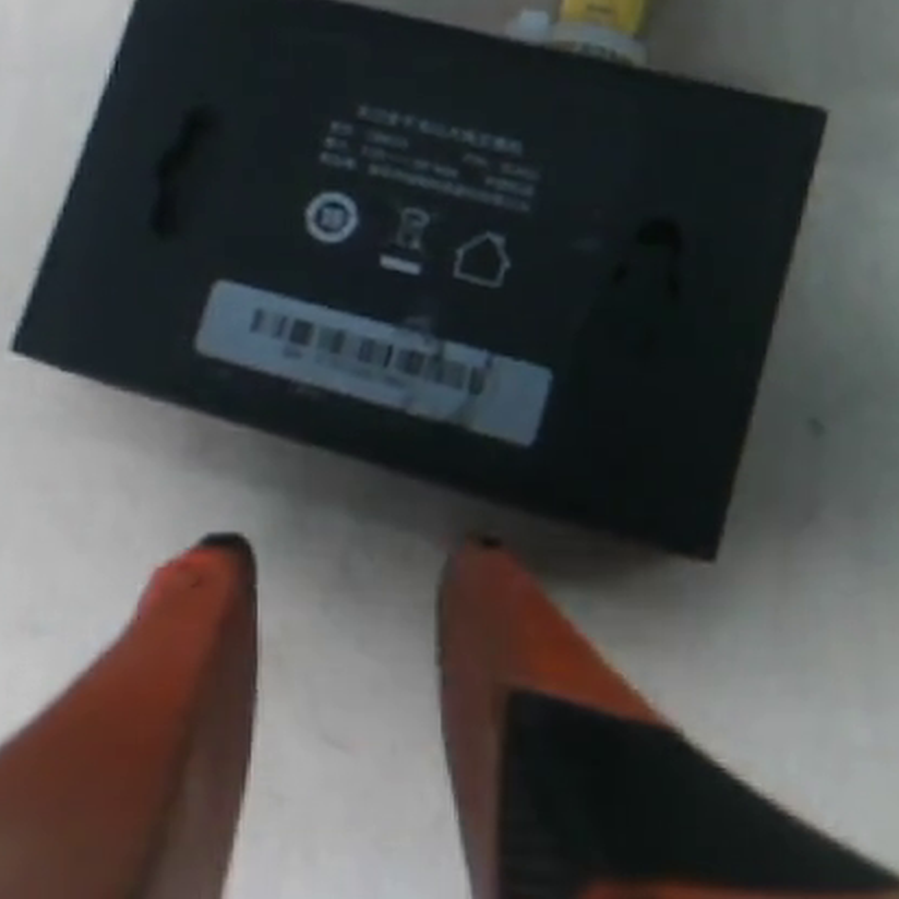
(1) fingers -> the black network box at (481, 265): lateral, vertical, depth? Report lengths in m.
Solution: Go 0.014 meters right, 0.036 meters up and 0.013 meters forward.
